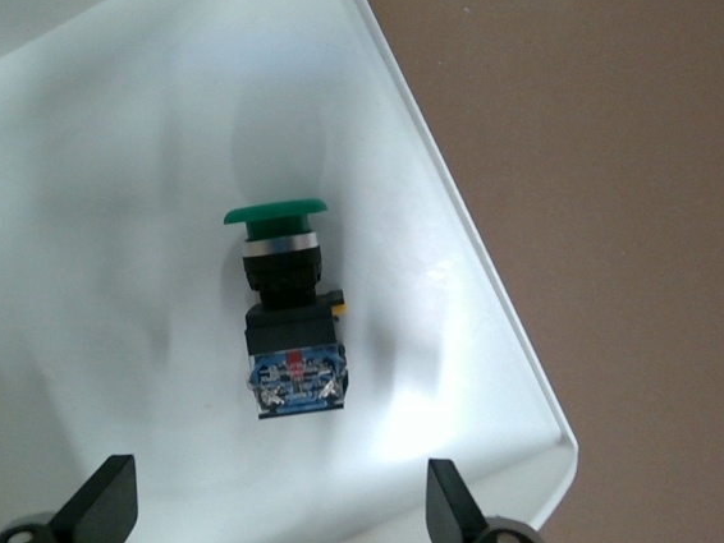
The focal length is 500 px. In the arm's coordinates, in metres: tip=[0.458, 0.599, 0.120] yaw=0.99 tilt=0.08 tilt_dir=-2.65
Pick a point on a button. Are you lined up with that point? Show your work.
Button: at (285, 309)
Spot straight below the gripper: (301, 417)
Gap right in the picture ≈ -0.002 m
Gap up in the picture ≈ 0.051 m
Picture right, in the arm's axes = (cos(yaw), sin(yaw)) = (cos(0.99), sin(0.99)) = (0.549, 0.836)
Picture up, in the arm's axes = (-sin(yaw), cos(yaw)) = (-0.836, 0.549)
Move = gap right × picture right + gap up × picture up = -0.002 × (0.549, 0.836) + 0.051 × (-0.836, 0.549) = (-0.044, 0.026) m
Target = tip + move = (0.458, 0.599) + (-0.044, 0.026) = (0.414, 0.625) m
Distance to move = √((-0.044)² + 0.026²) = 0.051 m
Lined up (within 0.02 m)? 0.051 ≥ 0.02, so no
